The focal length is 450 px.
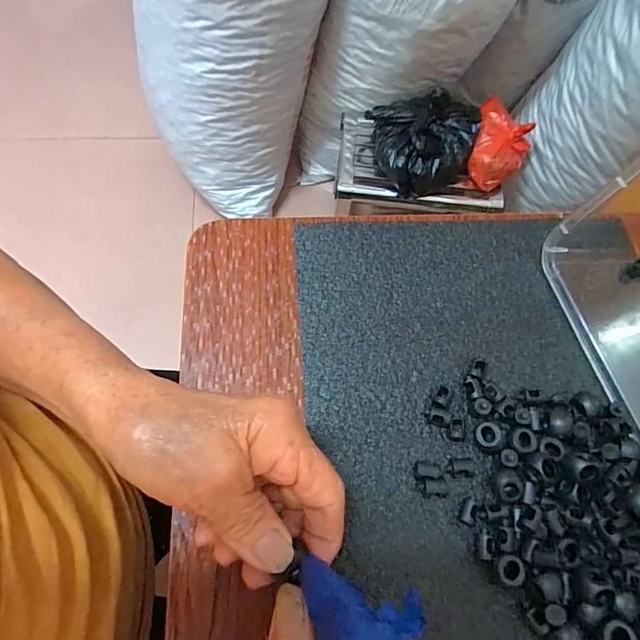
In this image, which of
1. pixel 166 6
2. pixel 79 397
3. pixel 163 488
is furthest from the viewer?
pixel 166 6

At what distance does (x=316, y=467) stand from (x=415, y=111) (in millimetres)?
697

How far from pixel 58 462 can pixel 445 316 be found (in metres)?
0.257

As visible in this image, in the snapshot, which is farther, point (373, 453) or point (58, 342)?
point (373, 453)

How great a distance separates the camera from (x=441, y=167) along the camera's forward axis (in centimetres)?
75.1

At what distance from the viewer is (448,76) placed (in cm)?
79.2

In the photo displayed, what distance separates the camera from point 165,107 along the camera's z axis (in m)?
0.785

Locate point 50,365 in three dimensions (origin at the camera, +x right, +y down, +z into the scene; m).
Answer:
(-0.124, 0.021, 0.207)

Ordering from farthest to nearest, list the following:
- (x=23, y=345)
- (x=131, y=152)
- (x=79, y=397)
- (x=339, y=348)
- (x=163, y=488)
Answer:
(x=131, y=152), (x=339, y=348), (x=23, y=345), (x=79, y=397), (x=163, y=488)

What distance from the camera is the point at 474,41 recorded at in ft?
2.351

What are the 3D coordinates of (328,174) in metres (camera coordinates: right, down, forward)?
(0.020, -0.324, 1.004)

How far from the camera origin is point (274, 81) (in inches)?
30.09

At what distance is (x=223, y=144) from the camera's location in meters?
0.819

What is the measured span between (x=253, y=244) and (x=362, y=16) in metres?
0.586

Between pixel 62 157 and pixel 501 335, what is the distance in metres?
1.155

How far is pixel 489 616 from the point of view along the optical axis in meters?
0.226

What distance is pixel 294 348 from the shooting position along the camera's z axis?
295 millimetres

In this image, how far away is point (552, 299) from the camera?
311 mm

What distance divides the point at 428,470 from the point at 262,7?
695 mm

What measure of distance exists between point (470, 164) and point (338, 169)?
31.1 centimetres

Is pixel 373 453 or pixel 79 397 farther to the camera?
pixel 373 453

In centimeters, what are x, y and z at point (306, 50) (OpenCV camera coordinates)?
(-2.3, -44.8, 74.9)

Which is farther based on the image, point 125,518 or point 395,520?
point 125,518
